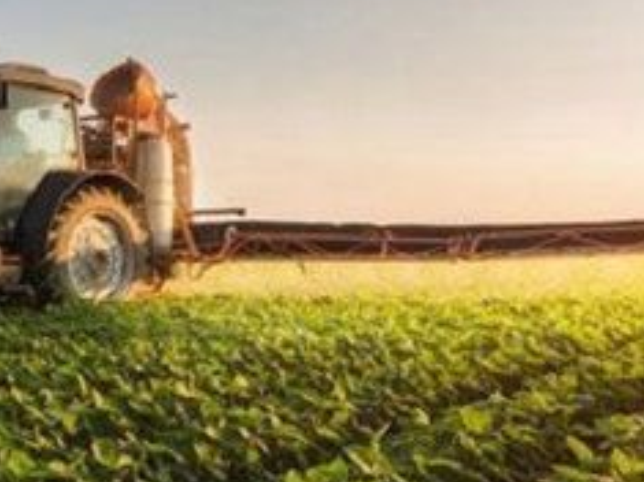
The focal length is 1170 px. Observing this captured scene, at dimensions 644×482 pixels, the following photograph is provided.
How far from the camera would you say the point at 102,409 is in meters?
6.15

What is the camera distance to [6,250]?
38.7 feet

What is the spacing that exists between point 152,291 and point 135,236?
4.33 ft

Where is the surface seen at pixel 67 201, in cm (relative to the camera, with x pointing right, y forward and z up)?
(-261, 1177, 40)

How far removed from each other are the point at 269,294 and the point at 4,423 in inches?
399

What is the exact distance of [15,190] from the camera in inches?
463

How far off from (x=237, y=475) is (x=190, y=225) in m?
9.49

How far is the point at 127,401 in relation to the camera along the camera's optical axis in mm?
6557

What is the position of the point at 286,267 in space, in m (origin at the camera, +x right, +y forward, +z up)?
(-0.52, 16.77, -0.37)

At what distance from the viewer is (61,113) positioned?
12.2 metres

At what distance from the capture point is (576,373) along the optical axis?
8.81 metres

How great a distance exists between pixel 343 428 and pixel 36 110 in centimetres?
651

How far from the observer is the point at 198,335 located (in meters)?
10.00

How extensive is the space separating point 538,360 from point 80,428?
15.6 ft

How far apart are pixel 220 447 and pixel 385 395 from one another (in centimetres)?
220

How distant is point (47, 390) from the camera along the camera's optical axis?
6749 millimetres

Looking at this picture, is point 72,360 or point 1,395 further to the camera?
point 72,360

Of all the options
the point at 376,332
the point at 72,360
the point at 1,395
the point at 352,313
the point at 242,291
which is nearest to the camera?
the point at 1,395

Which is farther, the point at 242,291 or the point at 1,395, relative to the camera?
the point at 242,291

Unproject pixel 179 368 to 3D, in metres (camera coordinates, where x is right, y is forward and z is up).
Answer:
(-0.94, 7.63, -0.83)

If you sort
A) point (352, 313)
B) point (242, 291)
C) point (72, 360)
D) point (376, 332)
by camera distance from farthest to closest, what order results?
point (242, 291)
point (352, 313)
point (376, 332)
point (72, 360)

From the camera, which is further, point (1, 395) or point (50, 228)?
point (50, 228)

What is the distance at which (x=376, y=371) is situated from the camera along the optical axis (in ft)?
27.2
